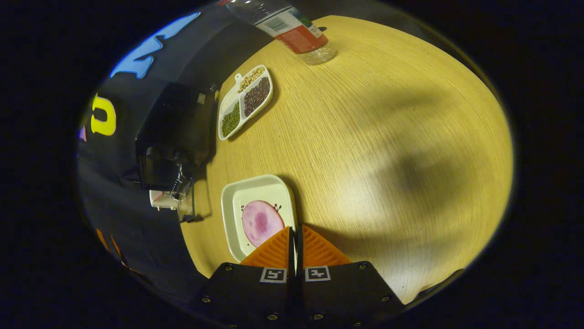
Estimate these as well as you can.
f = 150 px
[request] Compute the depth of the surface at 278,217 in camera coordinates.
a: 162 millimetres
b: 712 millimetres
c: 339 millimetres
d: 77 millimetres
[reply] a
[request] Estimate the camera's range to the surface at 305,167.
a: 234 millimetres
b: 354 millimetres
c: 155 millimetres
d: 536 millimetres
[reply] c
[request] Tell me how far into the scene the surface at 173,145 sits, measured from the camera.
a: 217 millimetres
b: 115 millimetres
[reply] a
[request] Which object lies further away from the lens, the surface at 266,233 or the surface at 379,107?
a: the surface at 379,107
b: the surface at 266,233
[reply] b
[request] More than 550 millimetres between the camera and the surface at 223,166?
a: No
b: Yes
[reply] a
